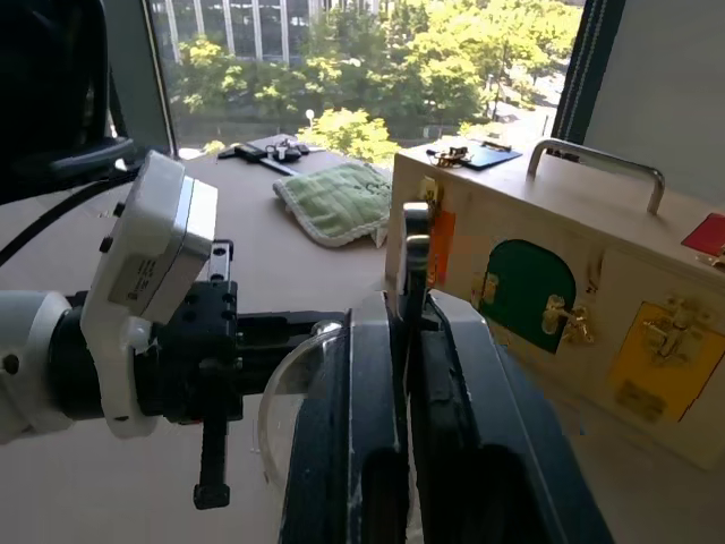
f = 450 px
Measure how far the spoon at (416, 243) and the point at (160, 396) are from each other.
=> 15.8 centimetres
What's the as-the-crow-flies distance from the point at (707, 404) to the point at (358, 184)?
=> 41.5 centimetres
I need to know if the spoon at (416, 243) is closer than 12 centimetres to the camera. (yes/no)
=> yes
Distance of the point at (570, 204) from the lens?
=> 32.2 centimetres
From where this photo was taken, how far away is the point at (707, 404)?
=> 28.6 centimetres
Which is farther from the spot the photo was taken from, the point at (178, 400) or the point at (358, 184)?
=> the point at (358, 184)
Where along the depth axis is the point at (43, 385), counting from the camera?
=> 18.0 centimetres
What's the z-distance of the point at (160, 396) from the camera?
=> 18.8 centimetres
